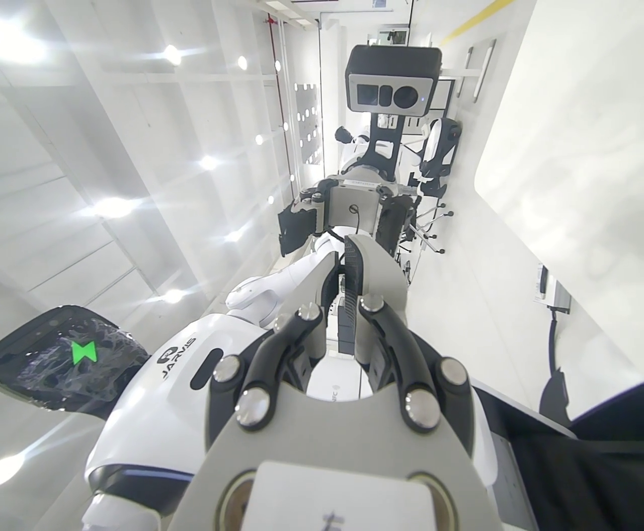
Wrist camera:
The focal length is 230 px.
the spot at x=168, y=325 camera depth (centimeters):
468
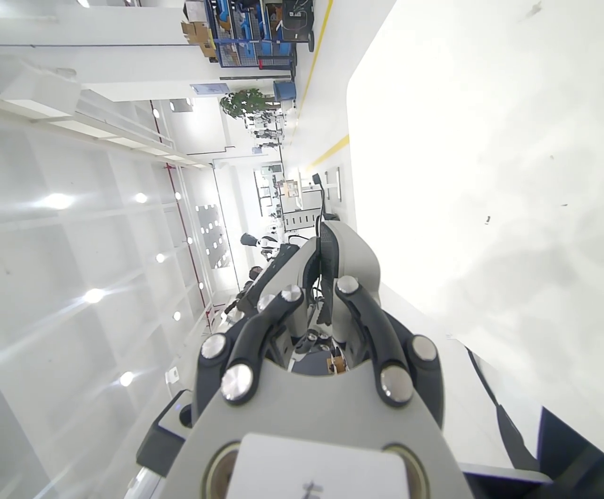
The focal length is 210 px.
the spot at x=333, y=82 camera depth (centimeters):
256
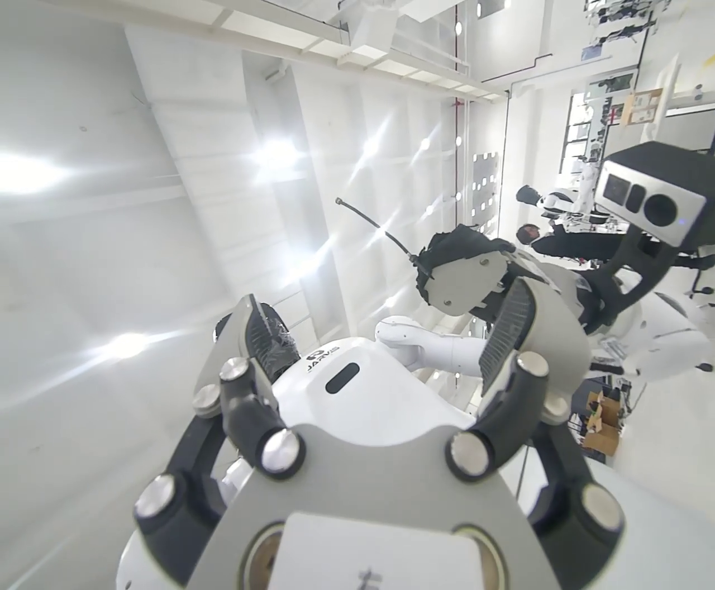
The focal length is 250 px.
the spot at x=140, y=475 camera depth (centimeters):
435
